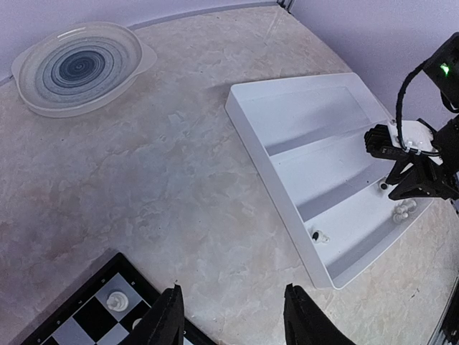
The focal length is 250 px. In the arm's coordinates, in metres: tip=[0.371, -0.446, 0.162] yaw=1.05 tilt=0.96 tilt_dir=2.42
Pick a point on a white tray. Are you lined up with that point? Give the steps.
White tray: pixel (302, 126)
Where the gripper would land if it went straight down: (191, 295)
Offset right in the image ≈ 0.148 m
Offset up in the image ≈ 0.221 m
Image right, in the arm's axes = (cos(yaw), sin(yaw)) = (cos(1.05), sin(1.05)) = (0.498, 0.867)
Image up, in the arm's axes = (-sin(yaw), cos(yaw)) = (-0.867, 0.498)
Move = offset right × image right + offset up × image up = 0.148 × (0.498, 0.867) + 0.221 × (-0.867, 0.498) = (-0.118, 0.238) m
Target = tip + move = (0.371, -0.446) + (-0.118, 0.238) = (0.253, -0.208) m
Distance to move = √((-0.118)² + 0.238²) = 0.266 m
Lined up (within 0.02 m)? 0.266 ≥ 0.02, so no
